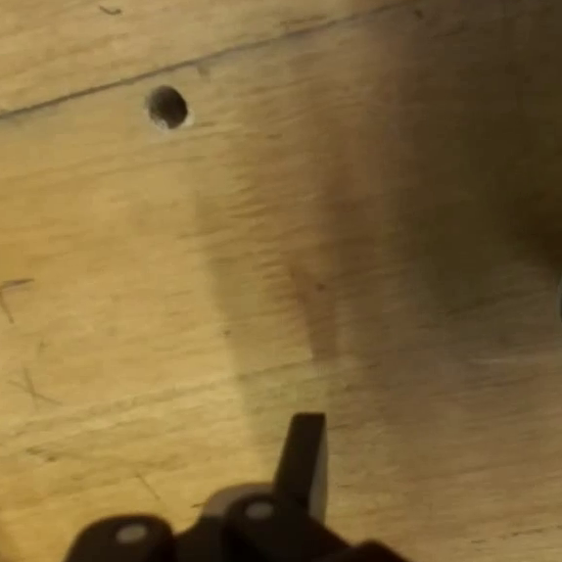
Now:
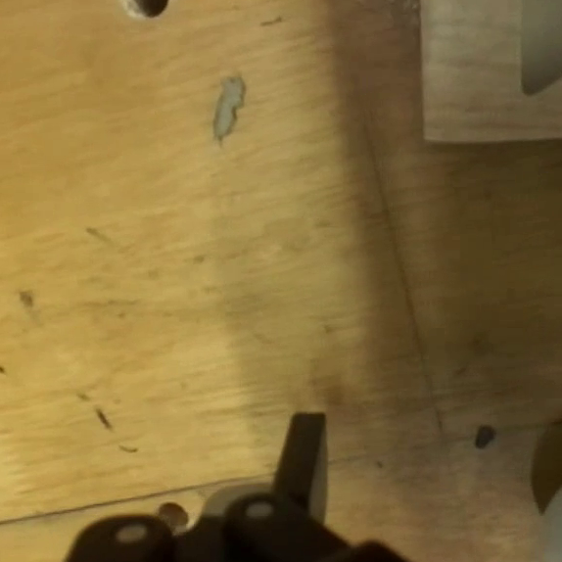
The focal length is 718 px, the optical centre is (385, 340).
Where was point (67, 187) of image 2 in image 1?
out of view
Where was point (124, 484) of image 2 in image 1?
[106, 62]
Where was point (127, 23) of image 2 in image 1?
out of view
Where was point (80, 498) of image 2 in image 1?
[52, 87]
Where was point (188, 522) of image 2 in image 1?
[186, 114]
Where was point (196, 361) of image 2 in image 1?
out of view
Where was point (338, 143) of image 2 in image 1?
out of view
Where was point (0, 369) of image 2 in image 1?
out of view
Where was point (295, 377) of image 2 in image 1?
out of view
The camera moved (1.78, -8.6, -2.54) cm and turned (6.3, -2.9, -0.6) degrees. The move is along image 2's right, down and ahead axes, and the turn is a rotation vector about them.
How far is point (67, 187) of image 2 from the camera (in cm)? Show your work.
Same point in image 1: out of view, so can't triangulate
Depth by eye ≈ 17.6 cm
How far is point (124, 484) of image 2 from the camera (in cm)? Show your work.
Same point in image 1: (106, 62)
Lens distortion: small
Without the rotation = (106, 62) rotated by (-6.3, 2.9, 0.6) degrees = (158, 151)
Parallax in y = 151 − 484 = -333 px
Pixels from centre = 151 − 340 = -189 px
Depth = (focal length × move down − pixels from centre × move ahead) ÷ parallax = (718 × (-8.6) − (-189) × (-2.54)) ÷ (-333) = (-6174.8 − 480.06) ÷ (-333) = -6654.86 ÷ (-333) = 20.0 cm
